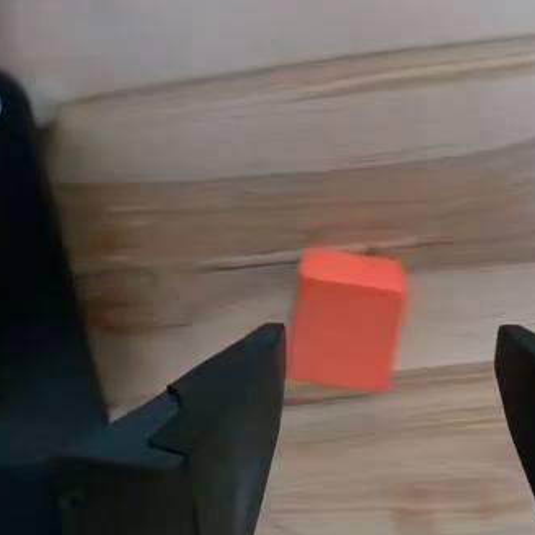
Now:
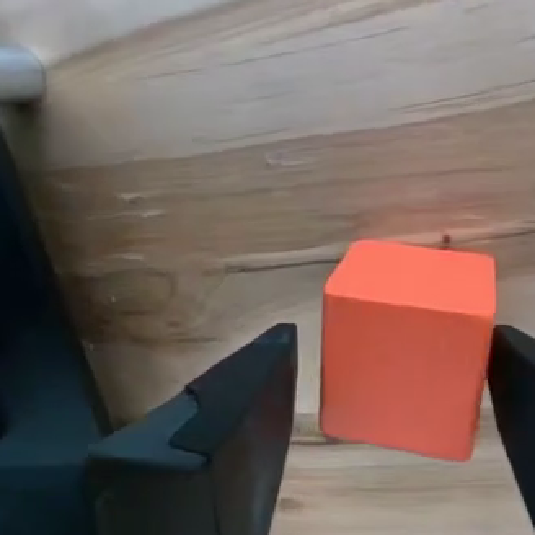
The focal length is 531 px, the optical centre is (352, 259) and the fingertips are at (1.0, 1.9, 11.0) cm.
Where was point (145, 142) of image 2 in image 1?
[149, 168]
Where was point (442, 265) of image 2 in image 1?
[371, 264]
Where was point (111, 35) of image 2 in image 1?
[122, 87]
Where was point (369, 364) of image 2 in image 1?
[330, 326]
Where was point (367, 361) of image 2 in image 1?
[330, 323]
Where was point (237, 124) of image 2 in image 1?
[224, 161]
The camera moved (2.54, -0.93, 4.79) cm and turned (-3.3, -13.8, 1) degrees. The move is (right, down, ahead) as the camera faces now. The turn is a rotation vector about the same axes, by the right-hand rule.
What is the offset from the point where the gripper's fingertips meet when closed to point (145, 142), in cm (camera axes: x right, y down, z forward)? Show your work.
In image 1: (149, 168)
Lens distortion: small
With the camera's turn undone = (149, 168) rotated by (3.3, 13.8, -1) degrees = (283, 145)
Disparity in x = 283 - 145 = 138 px
Pixels from centre = 283 - 352 = -69 px
Depth = (focal length * move right - pixels from centre * move ahead) / disparity = (531 * 2.54 - (-69) * 4.79) / 138 = (1348.74 - (-330.51)) / 138 = 1679.25 / 138 = 12.2 cm
Right of the camera = (x - centre x) * depth / focal length = (145 - 352) * 12.2 / 531 = -4.8 cm
Down from the camera = (y - centre y) * depth / focal length = (142 - 259) * 12.2 / 531 = -2.7 cm
Offset = (right, down, depth) - fingertips = (-4.8, -2.7, 12.2) - (1.0, 1.9, 11.0) = (-5.8, -4.6, 1.2) cm
Between the fingers? no
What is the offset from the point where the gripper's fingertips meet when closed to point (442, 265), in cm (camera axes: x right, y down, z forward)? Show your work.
In image 1: (371, 264)
Lens distortion: small
With the camera's turn undone = (371, 264) rotated by (3.3, 13.8, -1) degrees = (503, 231)
Disparity in x = 503 - 442 = 61 px
Pixels from centre = 503 - 352 = 151 px
Depth = (focal length * move right - pixels from centre * move ahead) / disparity = (531 * 2.54 - 151 * 4.79) / 61 = (1348.74 - 723.29) / 61 = 625.45 / 61 = 10.3 cm
Right of the camera = (x - centre x) * depth / focal length = (442 - 352) * 10.3 / 531 = 1.7 cm
Down from the camera = (y - centre y) * depth / focal length = (265 - 259) * 10.3 / 531 = 0.1 cm
Offset = (right, down, depth) - fingertips = (1.7, 0.1, 10.3) - (1.0, 1.9, 11.0) = (0.7, -1.8, -0.7) cm
Between the fingers? no
